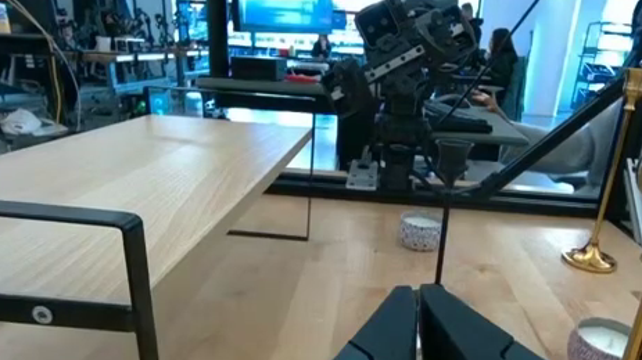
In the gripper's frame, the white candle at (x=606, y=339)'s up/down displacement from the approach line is 0.17 m down.
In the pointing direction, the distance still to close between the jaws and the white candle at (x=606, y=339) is 0.22 m.
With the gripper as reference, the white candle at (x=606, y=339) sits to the right.
